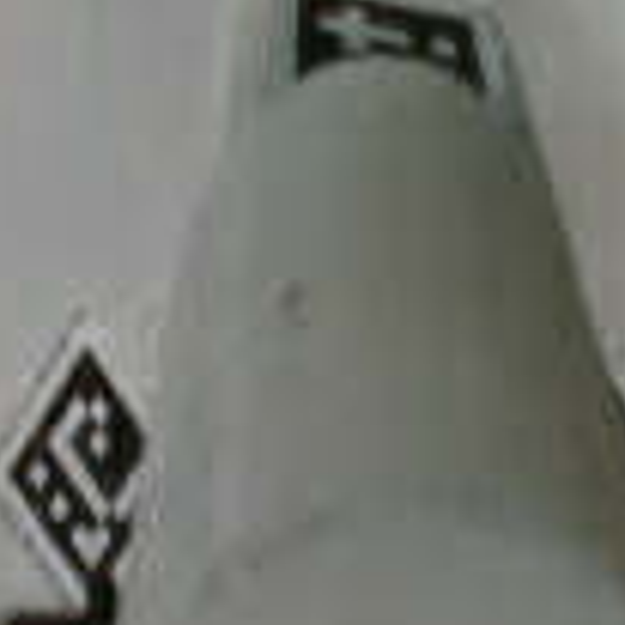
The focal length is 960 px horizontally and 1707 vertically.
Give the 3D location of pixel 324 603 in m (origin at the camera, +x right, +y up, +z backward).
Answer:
(0.001, -0.011, -0.064)

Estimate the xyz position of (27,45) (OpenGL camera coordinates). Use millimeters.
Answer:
(-45, 24, -152)

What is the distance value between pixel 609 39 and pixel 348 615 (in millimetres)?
106

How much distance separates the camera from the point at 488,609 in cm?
6.5

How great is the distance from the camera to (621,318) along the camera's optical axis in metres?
0.164

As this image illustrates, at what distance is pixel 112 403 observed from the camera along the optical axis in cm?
16.7

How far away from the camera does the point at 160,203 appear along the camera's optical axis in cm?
15.8

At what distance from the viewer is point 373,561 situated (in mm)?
64

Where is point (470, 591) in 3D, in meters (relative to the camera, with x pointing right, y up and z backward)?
(0.010, -0.010, -0.065)

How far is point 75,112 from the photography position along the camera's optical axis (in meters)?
0.154

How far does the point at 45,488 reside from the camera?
17.0cm

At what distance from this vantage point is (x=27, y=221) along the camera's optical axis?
15.9 centimetres

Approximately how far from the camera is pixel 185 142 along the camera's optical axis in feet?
0.511

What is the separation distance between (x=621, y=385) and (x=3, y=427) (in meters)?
0.107
